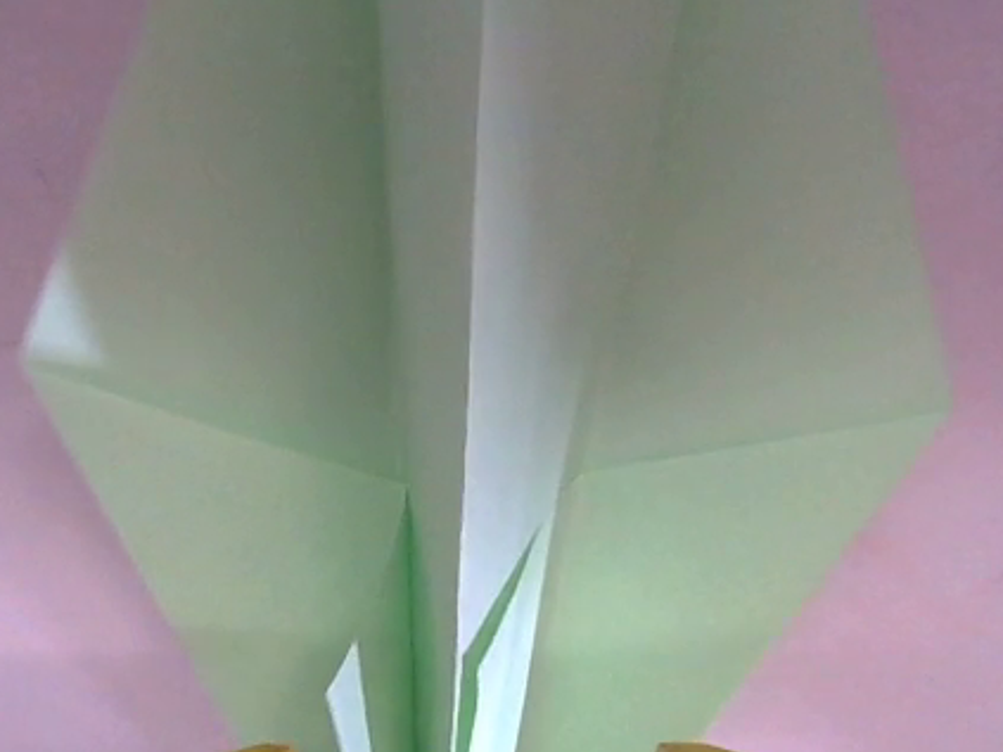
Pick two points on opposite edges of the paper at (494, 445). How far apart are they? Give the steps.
True span ~ 13.1 cm
Opposite edges: (69, 445), (921, 445)
Span in the image = 921 - 69 = 852 px
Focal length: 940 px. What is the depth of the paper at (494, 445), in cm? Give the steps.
Distance = focal length * true span / span in the image = 940 * 13.1 / 852 = 14.5 cm
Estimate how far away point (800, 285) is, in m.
0.140
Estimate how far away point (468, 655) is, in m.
0.137
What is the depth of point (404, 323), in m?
0.140
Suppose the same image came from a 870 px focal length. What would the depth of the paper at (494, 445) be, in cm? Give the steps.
Distance = focal length * true span / span in the image = 870 * 13.1 / 852 = 13.4 cm
